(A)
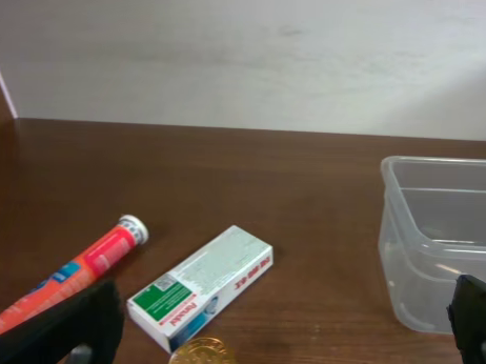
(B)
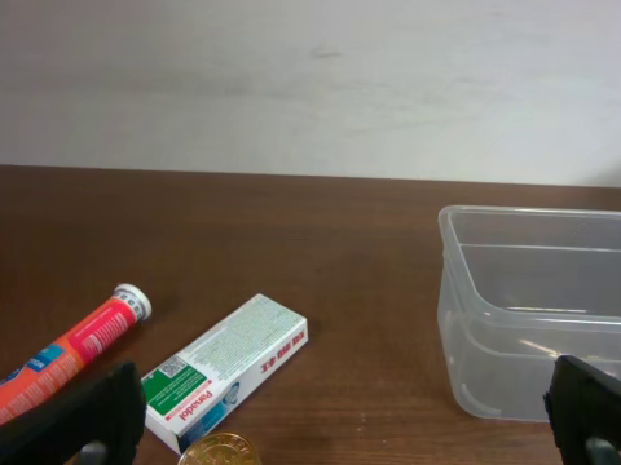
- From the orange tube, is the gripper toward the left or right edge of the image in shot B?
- right
